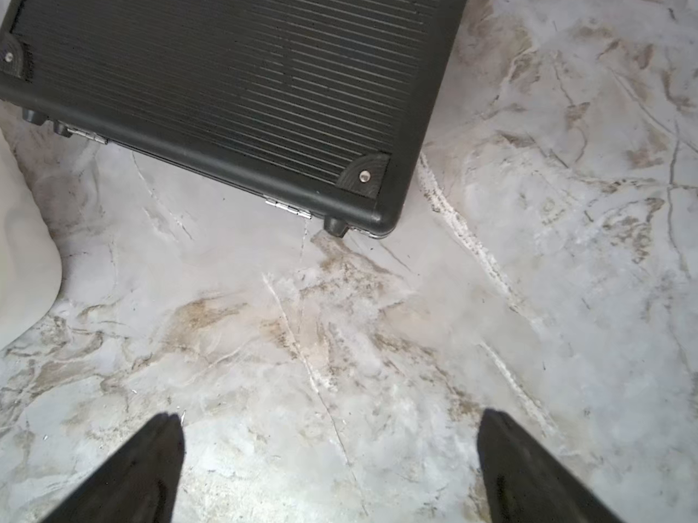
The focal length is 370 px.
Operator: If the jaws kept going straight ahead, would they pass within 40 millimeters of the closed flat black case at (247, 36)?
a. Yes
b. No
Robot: b
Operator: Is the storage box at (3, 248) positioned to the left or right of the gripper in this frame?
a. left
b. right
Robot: a
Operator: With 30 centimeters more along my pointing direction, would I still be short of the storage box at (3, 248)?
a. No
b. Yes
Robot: a
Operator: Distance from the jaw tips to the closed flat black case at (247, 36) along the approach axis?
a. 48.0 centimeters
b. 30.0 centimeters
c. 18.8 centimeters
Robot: c
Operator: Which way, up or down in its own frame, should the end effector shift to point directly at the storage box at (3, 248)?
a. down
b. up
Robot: a
